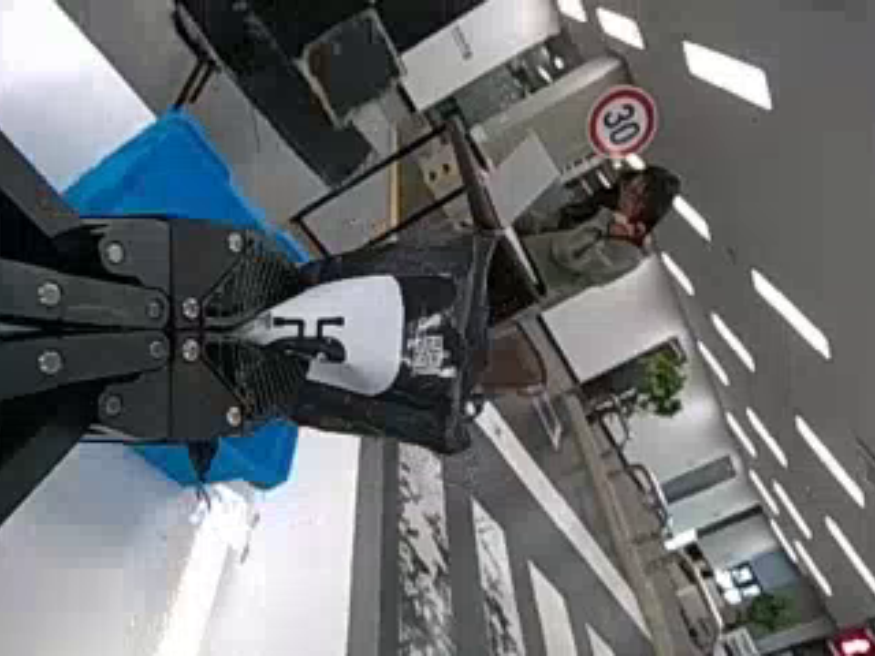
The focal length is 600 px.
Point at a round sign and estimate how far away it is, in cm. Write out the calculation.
Location: (622, 121)
Edges: (623, 86), (623, 154)
Size in the image = 154 - 86 = 68 px
Real size ≈ 39.4 cm
Distance from the camera = focal length × real size / size in the image = 600 × 39.4 / 68 = 347.6 cm
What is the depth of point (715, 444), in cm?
789.8
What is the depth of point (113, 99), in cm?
62.7
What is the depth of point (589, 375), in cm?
788.7
